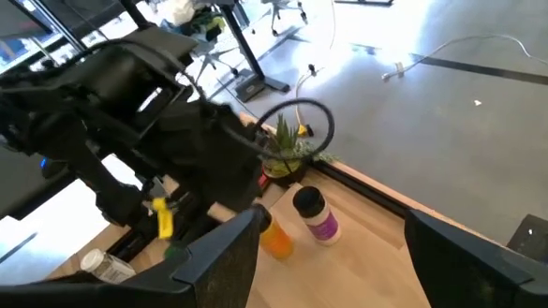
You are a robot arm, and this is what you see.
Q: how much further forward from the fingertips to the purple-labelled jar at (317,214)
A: Approximately 31.0 cm.
